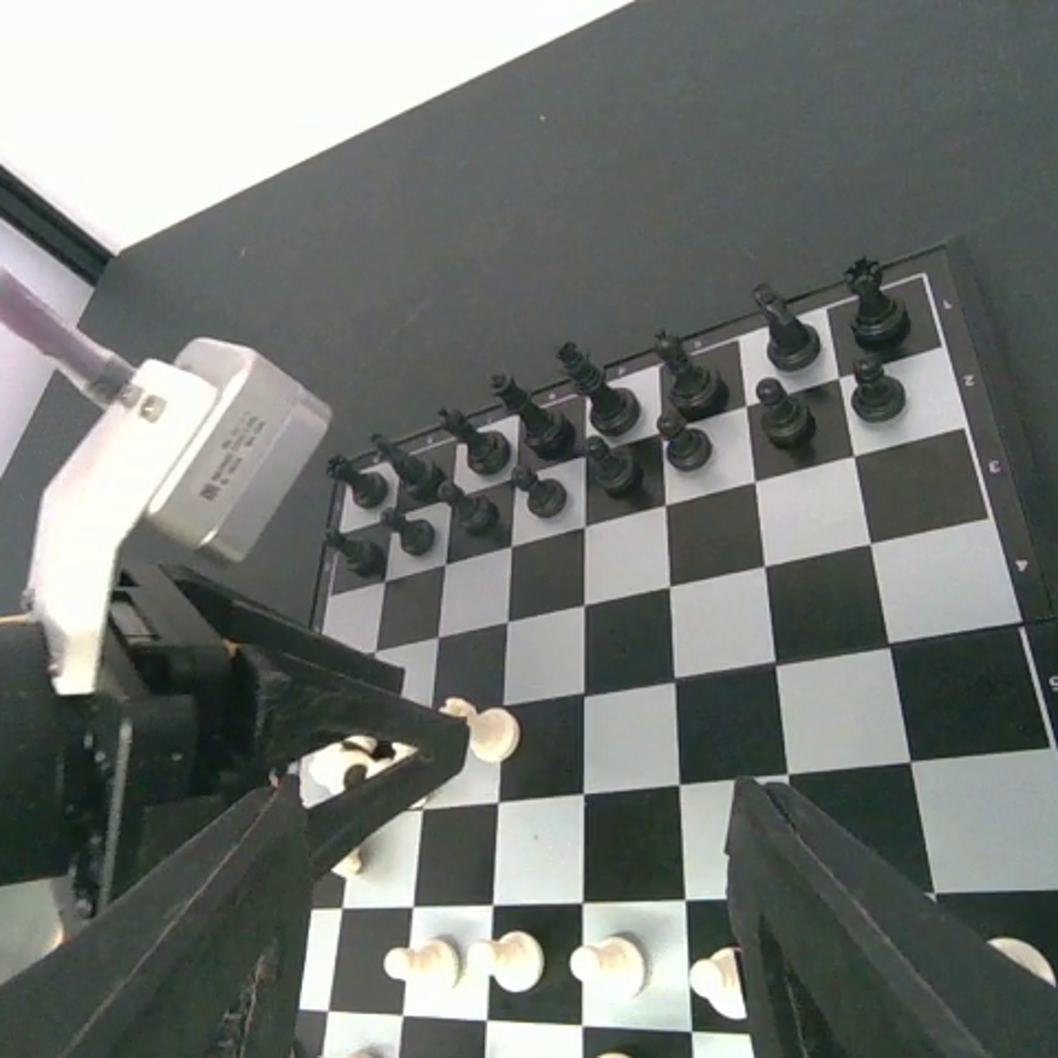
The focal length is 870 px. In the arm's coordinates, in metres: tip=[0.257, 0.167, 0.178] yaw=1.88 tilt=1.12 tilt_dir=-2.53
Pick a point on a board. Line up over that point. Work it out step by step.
Board: pixel (838, 618)
Going straight down, the gripper lands at: (856, 975)
Gap right in the image: about 0.013 m (as if seen from straight overhead; perspective puts the point's pixel left of the landing spot)
Gap up in the image: about 0.091 m
Image right, in the arm's axes = (cos(yaw), sin(yaw)) = (cos(1.88), sin(1.88)) = (-0.304, 0.953)
Image up, in the arm's axes = (-sin(yaw), cos(yaw)) = (-0.953, -0.304)
Move = gap right * image right + gap up * image up = 0.013 * (-0.304, 0.953) + 0.091 * (-0.953, -0.304) = (-0.091, -0.015) m
New position = tip + move = (0.257, 0.167) + (-0.091, -0.015) = (0.166, 0.152) m
Distance to move = sqrt((-0.091)^2 + (-0.015)^2) = 0.092 m
Lined up already (within 0.02 m)? 0.092 >= 0.02, so no
